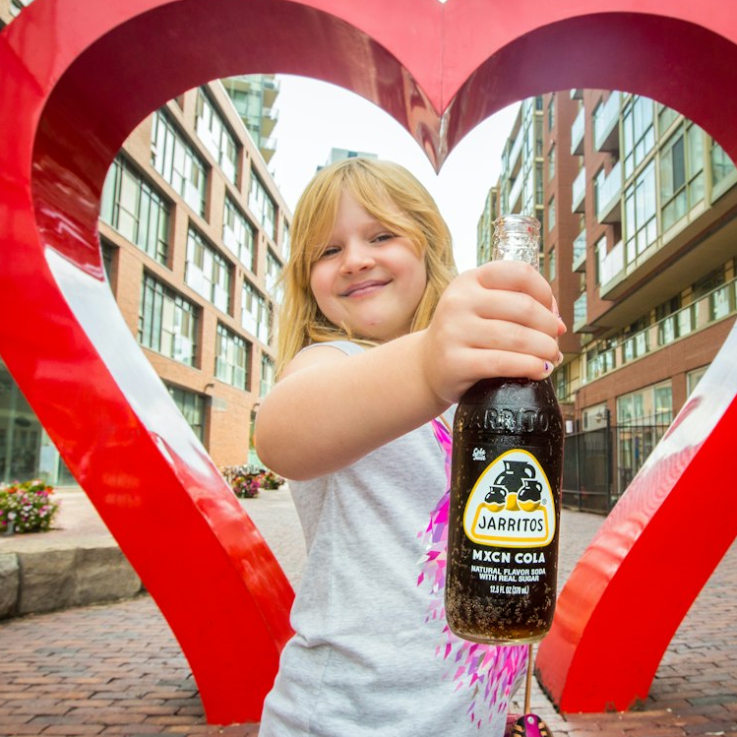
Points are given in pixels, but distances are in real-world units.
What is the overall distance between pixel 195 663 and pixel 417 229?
2823 mm

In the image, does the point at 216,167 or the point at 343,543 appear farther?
the point at 216,167

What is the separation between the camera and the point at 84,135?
3509mm

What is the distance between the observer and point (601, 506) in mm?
15349

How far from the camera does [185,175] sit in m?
27.7

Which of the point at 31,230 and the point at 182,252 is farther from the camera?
the point at 182,252

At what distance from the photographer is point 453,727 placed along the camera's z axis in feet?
4.02

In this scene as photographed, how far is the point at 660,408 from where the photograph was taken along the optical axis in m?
22.4

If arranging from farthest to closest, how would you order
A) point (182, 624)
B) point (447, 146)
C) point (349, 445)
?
point (182, 624), point (447, 146), point (349, 445)

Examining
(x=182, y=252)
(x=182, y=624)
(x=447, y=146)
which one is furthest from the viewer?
(x=182, y=252)

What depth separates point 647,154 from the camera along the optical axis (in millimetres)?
22015

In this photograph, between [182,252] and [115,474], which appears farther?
[182,252]

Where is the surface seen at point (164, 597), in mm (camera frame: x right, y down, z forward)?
(-993, 1126, 3316)

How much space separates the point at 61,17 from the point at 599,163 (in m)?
28.5

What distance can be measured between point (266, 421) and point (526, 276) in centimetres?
55

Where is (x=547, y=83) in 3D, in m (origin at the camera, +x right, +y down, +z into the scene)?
(0.90, -1.43, 3.40)

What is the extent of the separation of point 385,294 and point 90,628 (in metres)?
5.46

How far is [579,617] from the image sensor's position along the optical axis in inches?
135

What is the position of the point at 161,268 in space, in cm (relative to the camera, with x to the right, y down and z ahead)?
(-743, -360, 2516)

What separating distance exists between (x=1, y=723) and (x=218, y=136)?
30.8 metres

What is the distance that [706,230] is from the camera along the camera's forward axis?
18523mm

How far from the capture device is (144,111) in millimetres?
3660

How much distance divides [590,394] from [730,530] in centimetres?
2863
